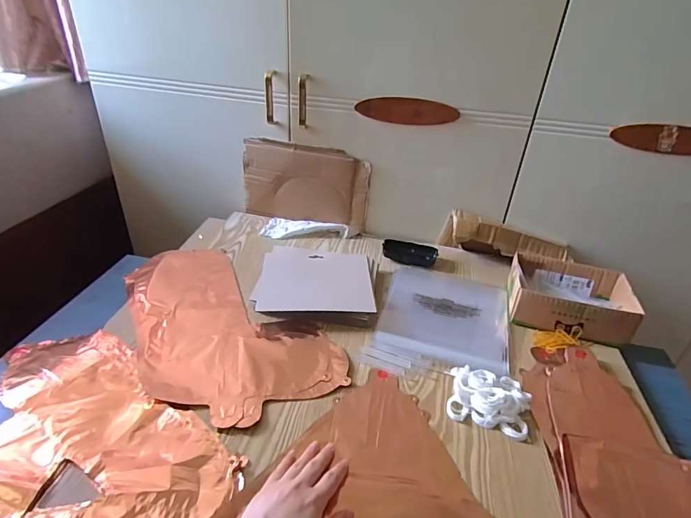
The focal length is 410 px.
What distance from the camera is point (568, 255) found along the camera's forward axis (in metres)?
0.85

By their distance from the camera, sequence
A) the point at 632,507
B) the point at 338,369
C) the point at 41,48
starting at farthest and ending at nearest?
the point at 41,48 > the point at 338,369 > the point at 632,507

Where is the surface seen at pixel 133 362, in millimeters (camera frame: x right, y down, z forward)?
(-300, 146, 586)

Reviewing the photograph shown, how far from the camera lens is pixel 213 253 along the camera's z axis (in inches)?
32.91

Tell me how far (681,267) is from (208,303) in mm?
948

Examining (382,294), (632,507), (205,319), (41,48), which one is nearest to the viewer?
(632,507)

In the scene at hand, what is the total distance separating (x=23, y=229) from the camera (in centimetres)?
99.2

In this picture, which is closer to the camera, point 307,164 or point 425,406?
point 425,406

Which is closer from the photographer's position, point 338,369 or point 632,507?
point 632,507

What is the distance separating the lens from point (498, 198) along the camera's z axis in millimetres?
862

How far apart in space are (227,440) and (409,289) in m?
0.40

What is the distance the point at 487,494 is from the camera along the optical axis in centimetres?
47.2

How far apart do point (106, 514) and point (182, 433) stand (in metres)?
0.10

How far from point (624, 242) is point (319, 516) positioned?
812mm

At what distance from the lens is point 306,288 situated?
0.73 metres

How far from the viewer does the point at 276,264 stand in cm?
76.5

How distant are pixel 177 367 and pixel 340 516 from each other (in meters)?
0.30

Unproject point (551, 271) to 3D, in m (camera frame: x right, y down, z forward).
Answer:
(0.385, 0.022, 0.779)

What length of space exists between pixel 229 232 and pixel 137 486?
0.55 metres

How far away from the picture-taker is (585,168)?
0.80 meters

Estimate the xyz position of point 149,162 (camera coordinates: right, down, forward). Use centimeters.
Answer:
(-50.9, -25.1, 105.9)

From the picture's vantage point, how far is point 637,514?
45.7 centimetres
